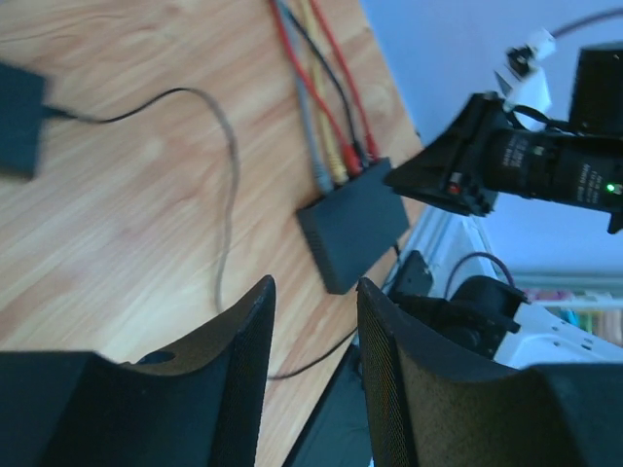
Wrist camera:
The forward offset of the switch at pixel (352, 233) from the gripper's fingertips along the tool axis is 0.192m.
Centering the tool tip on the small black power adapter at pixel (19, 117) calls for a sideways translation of 0.159m to the left.
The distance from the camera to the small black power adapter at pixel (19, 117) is 0.201m.
